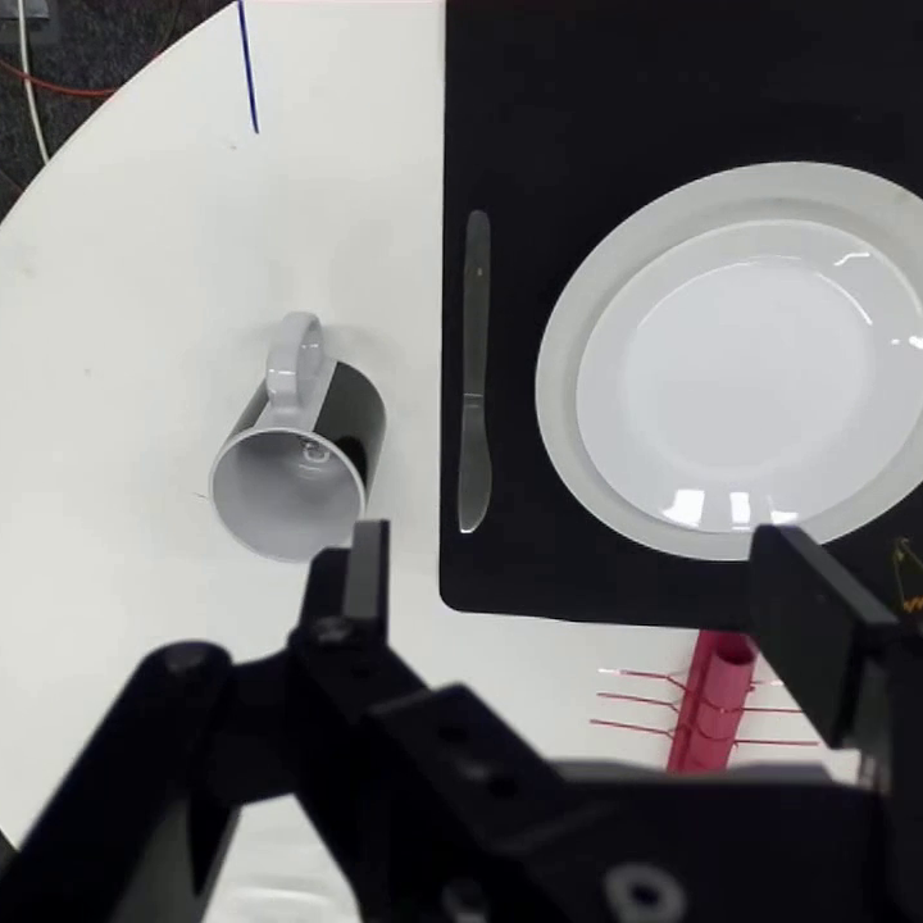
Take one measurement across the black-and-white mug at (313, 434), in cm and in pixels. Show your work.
Physical size ≈ 11.8 cm
Opposite edges: (257, 552), (347, 365)
Apparent size = √((347 - 257)² + (552 - 365)²) = 208 px
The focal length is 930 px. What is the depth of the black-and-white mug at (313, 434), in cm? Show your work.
Depth = focal length × physical size / apparent size = 930 × 11.8 / 208 = 52.8 cm
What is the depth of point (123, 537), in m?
0.652
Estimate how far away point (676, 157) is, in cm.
48.4
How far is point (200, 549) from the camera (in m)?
0.649
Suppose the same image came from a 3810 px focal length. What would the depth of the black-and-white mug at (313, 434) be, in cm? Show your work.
Depth = focal length × physical size / apparent size = 3810 × 11.8 / 208 = 216.1 cm
